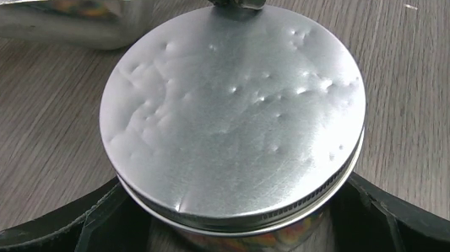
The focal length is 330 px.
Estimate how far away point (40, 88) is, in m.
0.189
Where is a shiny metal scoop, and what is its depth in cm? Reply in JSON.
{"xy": [95, 6], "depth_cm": 15.8}
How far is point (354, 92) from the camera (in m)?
0.096
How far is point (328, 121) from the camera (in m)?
0.092
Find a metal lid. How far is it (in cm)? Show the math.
Position in the image: (232, 109)
Opposite edges: (99, 121), (364, 113)
Size in pixels = √((364 - 99)² + (121 - 113)²) = 265 px
Actual size ≈ 7.6 cm
Depth = focal length × actual size / size in pixels = 330 × 7.6 / 265 = 9.5 cm
